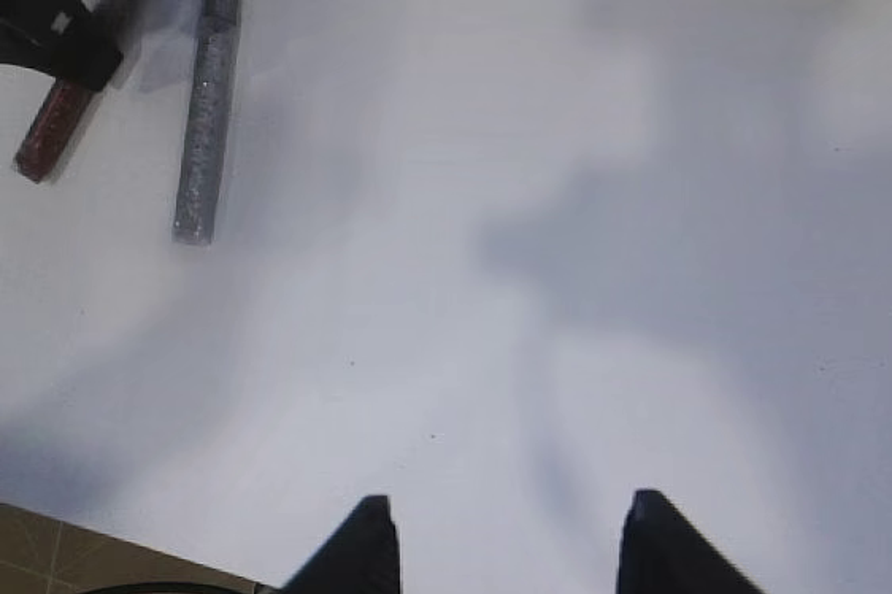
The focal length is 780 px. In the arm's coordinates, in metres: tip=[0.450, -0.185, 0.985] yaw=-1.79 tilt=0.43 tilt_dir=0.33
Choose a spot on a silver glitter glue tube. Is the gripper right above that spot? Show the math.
Silver glitter glue tube: at (199, 226)
Going straight down, the gripper lands at: (609, 380)
Error right in the picture ≈ -0.184 m
Error up in the picture ≈ 0.066 m
Picture right, in the arm's axes = (cos(yaw), sin(yaw)) = (cos(-1.79), sin(-1.79)) = (-0.217, -0.976)
Picture up, in the arm's axes = (-sin(yaw), cos(yaw)) = (0.976, -0.217)
Move = error right * picture right + error up * picture up = -0.184 * (-0.217, -0.976) + 0.066 * (0.976, -0.217) = (0.104, 0.165) m
New position = tip + move = (0.450, -0.185) + (0.104, 0.165) = (0.554, -0.020) m
Length of the move = sqrt(0.104^2 + 0.165^2) = 0.195 m
Lined up (within 0.02 m)? 0.195 >= 0.02, so no
